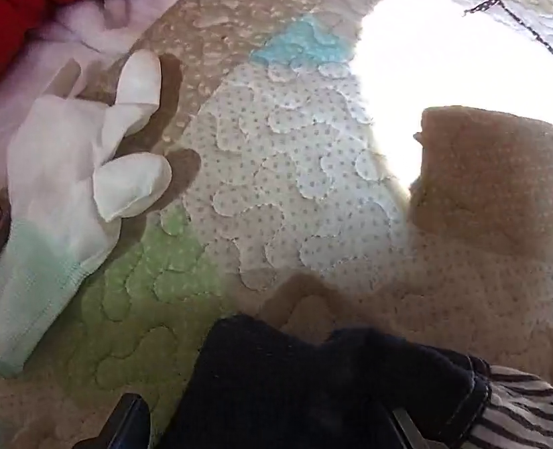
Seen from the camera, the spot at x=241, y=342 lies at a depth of twelve centimetres.
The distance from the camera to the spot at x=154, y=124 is twenty centimetres.
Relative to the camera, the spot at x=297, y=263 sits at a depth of seventeen centimetres.
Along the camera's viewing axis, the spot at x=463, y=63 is twenty-two centimetres out.
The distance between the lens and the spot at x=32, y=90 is twenty-five centimetres.
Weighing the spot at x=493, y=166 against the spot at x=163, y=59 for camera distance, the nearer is the spot at x=493, y=166.
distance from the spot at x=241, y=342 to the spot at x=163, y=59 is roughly eighteen centimetres
